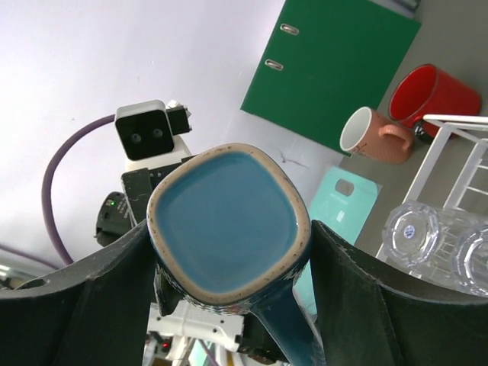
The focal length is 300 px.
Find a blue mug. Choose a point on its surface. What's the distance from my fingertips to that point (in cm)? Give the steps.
Where the fingertips would meet: pixel (236, 226), depth ≈ 14.9 cm
Blue mug: pixel (229, 221), depth ≈ 11.9 cm
Forward = object depth - fingertip depth = 11.9 - 14.9 = -3.0 cm
Right of the fingertips ≈ -0.2 cm
Down from the fingertips ≈ -0.6 cm
Distance = sqrt(forward^2 + right^2 + down^2) = sqrt((-3.0)^2 + (-0.2)^2 + (-0.6)^2) = 3.1 cm
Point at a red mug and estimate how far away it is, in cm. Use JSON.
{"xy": [456, 95], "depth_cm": 40.3}
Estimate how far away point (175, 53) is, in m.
0.700
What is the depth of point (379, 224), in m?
0.525
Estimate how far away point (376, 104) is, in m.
0.668
